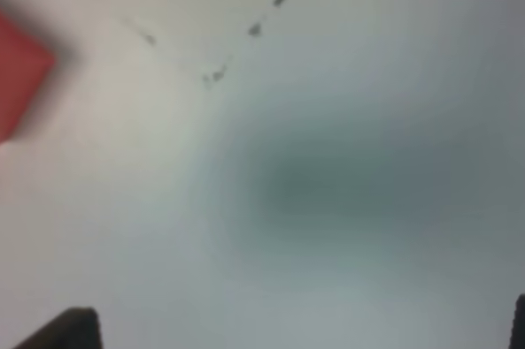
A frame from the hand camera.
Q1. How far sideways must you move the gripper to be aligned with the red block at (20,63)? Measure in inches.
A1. 3.8 inches to the left, approximately.

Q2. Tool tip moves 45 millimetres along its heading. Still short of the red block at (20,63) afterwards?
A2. yes

